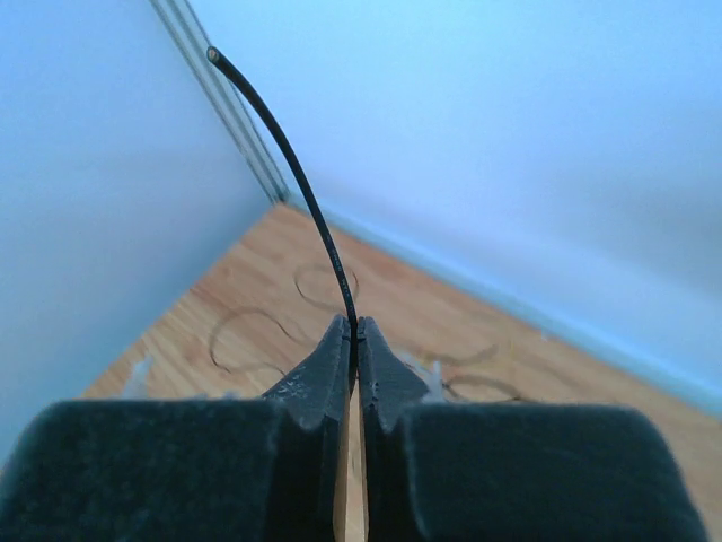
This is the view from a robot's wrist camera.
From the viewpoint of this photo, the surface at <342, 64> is 17 inches away.
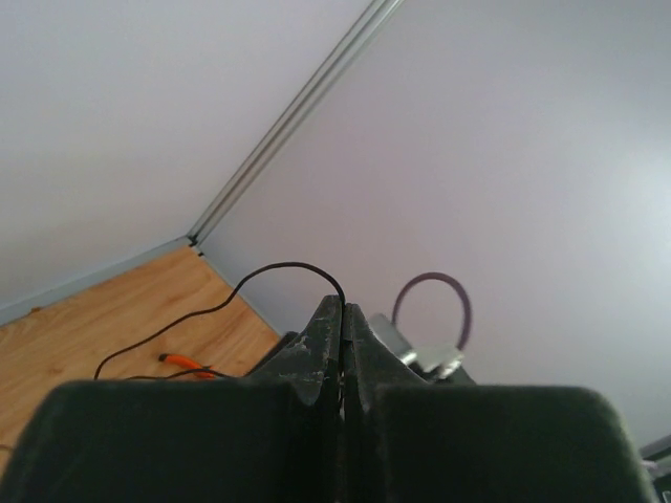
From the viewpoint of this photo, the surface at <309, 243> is 36 inches away.
